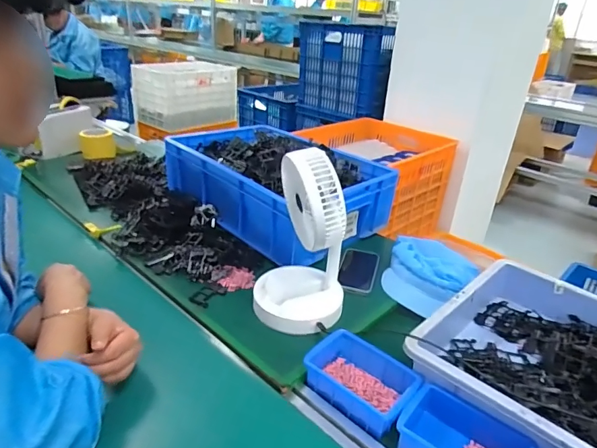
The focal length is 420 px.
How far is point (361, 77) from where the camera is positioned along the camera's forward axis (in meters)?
1.785

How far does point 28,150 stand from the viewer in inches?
51.47

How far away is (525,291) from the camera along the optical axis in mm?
801

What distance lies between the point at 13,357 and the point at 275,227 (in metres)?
0.495

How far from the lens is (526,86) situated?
5.823ft

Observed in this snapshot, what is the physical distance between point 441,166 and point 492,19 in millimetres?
603

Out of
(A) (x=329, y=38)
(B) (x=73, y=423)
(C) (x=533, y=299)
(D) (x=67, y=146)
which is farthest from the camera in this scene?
(A) (x=329, y=38)

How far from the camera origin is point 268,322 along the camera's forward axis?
738mm

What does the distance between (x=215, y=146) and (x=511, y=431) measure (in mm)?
897

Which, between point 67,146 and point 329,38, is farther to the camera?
point 329,38

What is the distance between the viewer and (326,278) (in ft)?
2.543

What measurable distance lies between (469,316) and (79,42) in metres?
2.647

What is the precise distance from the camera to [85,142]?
4.368 feet

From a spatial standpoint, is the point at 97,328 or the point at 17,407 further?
the point at 97,328

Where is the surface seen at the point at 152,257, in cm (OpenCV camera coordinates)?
(-30.4, 7.0, 88.4)

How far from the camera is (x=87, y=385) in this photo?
509mm

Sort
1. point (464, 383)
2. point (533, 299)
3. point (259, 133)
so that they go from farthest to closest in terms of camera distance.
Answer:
point (259, 133) → point (533, 299) → point (464, 383)

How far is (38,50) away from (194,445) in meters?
0.598

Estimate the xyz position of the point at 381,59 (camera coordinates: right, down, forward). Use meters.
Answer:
(0.334, -0.659, 1.701)

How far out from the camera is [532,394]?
603 mm

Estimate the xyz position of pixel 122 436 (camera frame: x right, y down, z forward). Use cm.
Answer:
(-23.3, 28.0, 55.9)

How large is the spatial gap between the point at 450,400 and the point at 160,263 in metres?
0.588

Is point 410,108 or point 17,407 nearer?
point 17,407
